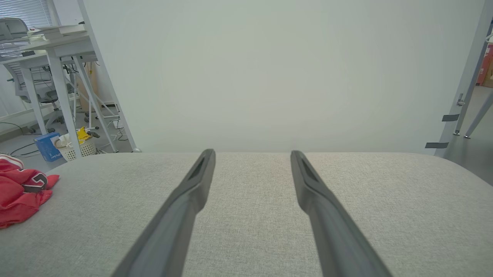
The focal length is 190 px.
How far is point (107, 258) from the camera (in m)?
0.249
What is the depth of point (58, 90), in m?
0.994
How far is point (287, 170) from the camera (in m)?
0.397
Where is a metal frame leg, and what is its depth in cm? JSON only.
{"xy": [88, 84], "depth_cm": 128.9}
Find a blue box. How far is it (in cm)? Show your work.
Position in the image: (45, 141)
Edges: (45, 134), (54, 160)
Size in the image = sqrt((54 - 45)**2 + (160 - 134)**2) = 28 px
Real size ~ 20.6 cm
Distance = focal length * real size / size in the image = 190 * 20.6 / 28 = 139.8 cm
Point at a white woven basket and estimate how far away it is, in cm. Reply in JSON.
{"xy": [88, 147], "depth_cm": 137.5}
